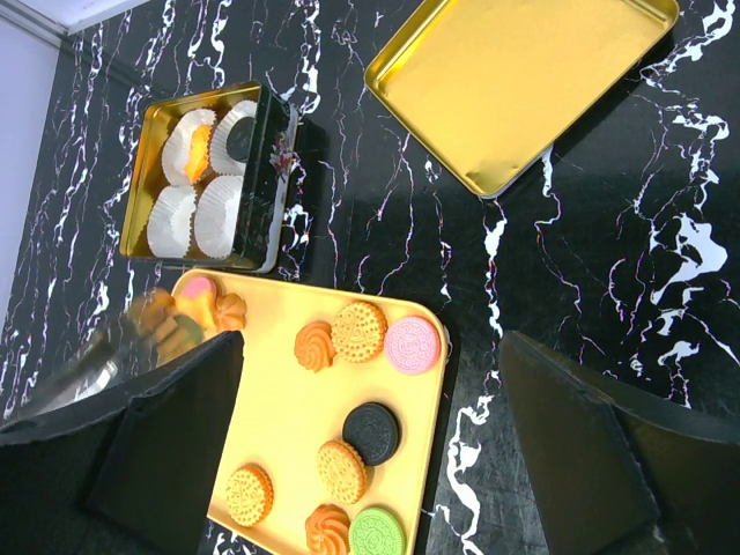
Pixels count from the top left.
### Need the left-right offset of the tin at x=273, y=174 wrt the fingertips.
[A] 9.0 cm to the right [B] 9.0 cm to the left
B

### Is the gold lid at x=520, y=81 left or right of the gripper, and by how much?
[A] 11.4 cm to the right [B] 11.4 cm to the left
A

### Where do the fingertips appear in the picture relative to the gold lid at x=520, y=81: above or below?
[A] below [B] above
A

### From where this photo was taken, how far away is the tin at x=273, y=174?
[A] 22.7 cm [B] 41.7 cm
B

